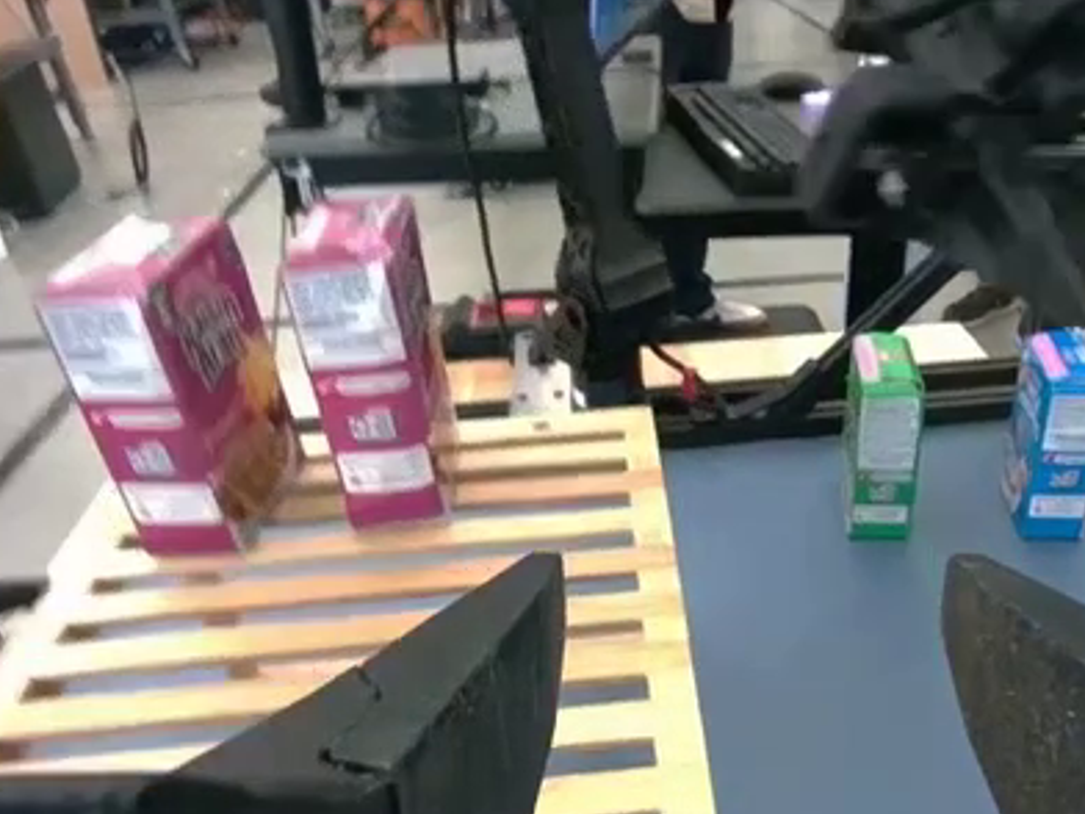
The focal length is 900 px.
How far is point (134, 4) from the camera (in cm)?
517.7
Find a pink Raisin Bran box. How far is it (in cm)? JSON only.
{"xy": [148, 303], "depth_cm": 30.9}
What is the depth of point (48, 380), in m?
2.52
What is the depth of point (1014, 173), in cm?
31.7
